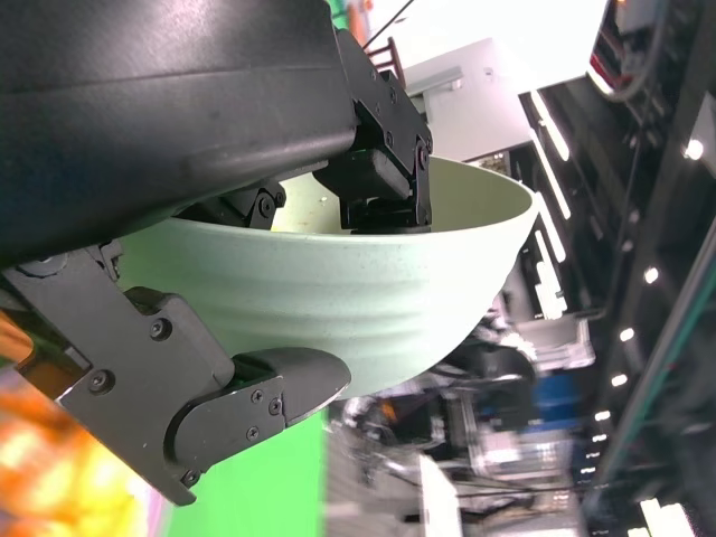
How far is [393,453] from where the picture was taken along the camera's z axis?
133.18 inches

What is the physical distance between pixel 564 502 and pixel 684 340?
2.608 meters

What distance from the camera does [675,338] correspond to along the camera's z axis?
4.329 metres

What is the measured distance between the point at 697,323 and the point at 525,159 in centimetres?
268.4

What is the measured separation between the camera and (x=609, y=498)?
544.9 centimetres

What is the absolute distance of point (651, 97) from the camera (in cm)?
409.1

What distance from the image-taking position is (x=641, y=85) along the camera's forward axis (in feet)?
13.722

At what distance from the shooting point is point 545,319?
17.710 ft

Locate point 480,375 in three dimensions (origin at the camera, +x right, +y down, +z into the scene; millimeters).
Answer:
(522, 483, 2002)

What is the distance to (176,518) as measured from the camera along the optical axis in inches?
16.50

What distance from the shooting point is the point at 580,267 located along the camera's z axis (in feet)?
18.227

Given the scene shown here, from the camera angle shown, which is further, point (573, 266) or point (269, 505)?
point (573, 266)

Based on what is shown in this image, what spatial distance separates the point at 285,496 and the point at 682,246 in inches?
184.27

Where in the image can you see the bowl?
[336,302]

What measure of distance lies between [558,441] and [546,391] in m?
0.668

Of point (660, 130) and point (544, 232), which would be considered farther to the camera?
point (544, 232)

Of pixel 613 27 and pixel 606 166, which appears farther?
pixel 606 166

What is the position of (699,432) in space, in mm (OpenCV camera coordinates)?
(3402, 1661, 4411)
